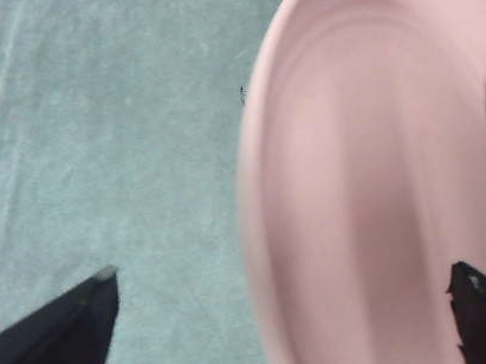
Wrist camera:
need to line up on the pink plate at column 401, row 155, how much each way
Roughly is fine.
right 0.04 m, then up 0.00 m
How far away along the pointing direction is the pink plate from the gripper fingertips? Roughly is fine.
0.08 m
